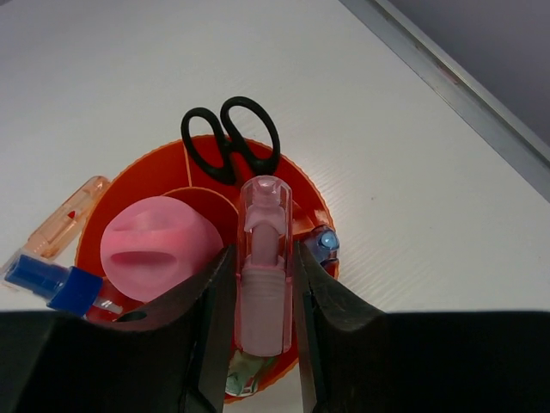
Give the depth of the orange-red bowl near (x=320, y=217) relative to the camera. (in inches)
Not visible? Then just say "missing".
=> 7.4
the depth at the point at (x=252, y=337) (inches)?
=> 5.7
Depth of the point at (x=383, y=92) from the viewer (inches)?
=> 12.4
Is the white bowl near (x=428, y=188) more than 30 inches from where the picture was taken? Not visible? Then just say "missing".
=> missing
What's the z-distance of the metal rail near (x=446, y=77) from the camera (inches)? Not visible? Then just say "missing".
=> 12.8
